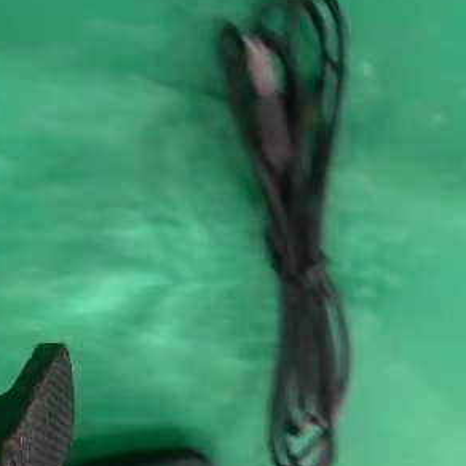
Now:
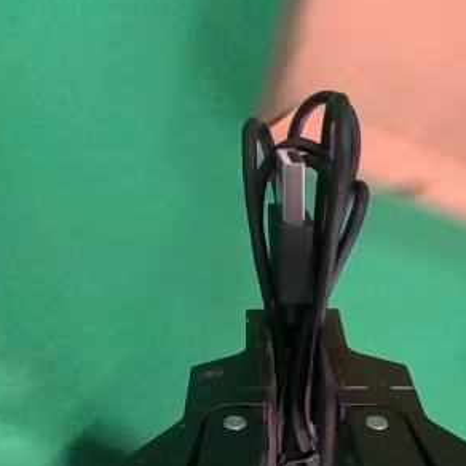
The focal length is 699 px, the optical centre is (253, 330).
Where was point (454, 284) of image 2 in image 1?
out of view
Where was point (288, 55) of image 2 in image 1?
out of view
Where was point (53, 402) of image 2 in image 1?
[378, 136]
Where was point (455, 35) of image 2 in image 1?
out of view
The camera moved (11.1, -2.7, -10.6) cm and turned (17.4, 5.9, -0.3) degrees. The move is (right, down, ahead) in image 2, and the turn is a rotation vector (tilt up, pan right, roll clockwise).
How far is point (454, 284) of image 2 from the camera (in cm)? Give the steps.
Same point in image 1: out of view, so can't triangulate
Depth by eye ≈ 40.0 cm
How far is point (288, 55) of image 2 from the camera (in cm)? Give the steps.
Same point in image 1: out of view, so can't triangulate
Depth by eye ≈ 35.8 cm
